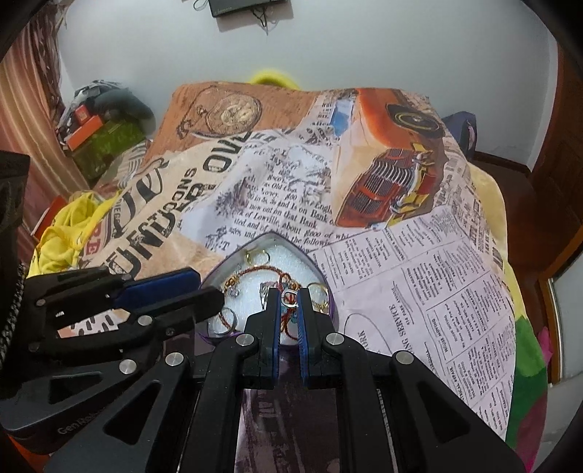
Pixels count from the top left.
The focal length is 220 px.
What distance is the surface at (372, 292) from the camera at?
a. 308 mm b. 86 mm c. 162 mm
c
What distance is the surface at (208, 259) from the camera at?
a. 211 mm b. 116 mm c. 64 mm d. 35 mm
a
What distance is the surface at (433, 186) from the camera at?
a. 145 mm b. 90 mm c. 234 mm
c
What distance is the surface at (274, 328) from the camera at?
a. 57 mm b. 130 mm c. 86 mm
c
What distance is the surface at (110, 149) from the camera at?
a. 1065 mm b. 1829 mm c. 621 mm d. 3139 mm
a
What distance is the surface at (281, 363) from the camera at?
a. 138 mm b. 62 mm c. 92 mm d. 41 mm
a
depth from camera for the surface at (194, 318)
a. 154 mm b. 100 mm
b
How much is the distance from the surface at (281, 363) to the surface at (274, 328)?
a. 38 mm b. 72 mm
b
